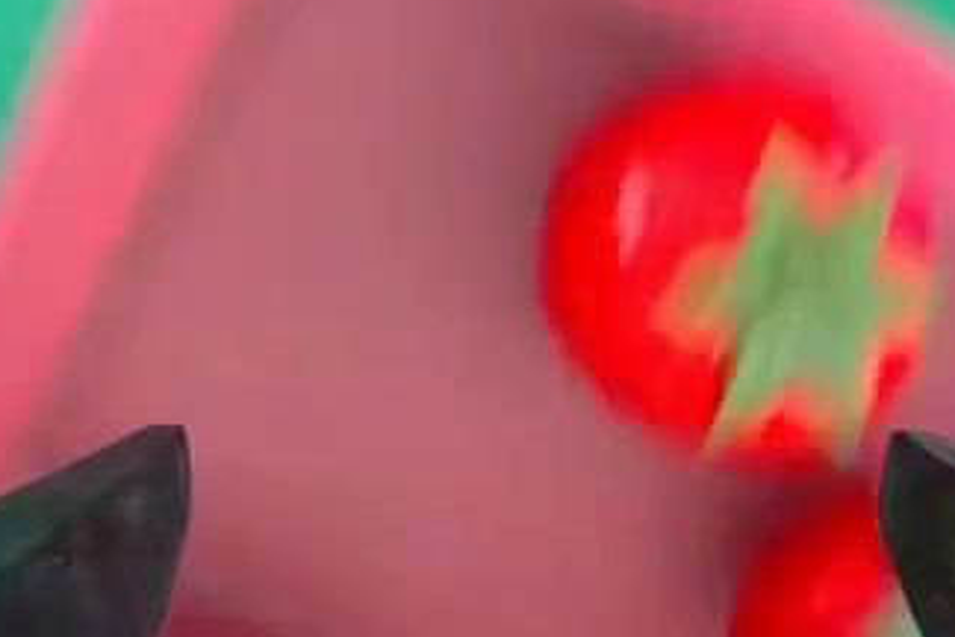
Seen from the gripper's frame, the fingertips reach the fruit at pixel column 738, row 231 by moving 5 centimeters to the right, 1 centimeter up and 6 centimeters forward.
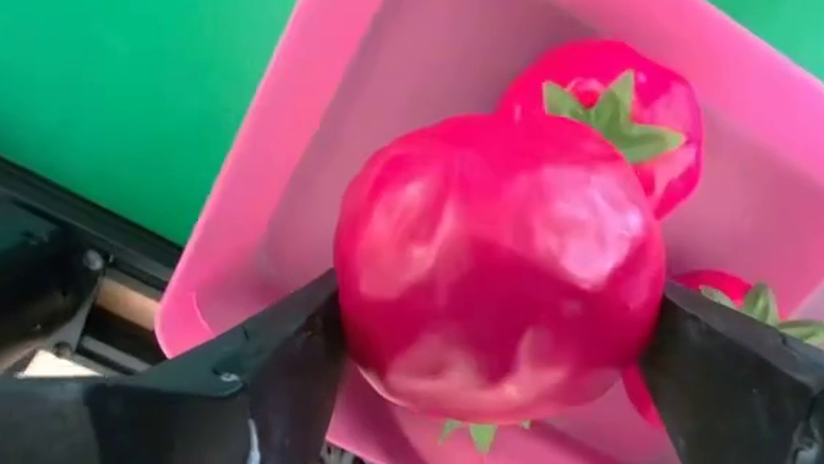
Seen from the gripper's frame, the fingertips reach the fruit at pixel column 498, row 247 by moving 0 centimeters to the right, 2 centimeters up and 3 centimeters back.
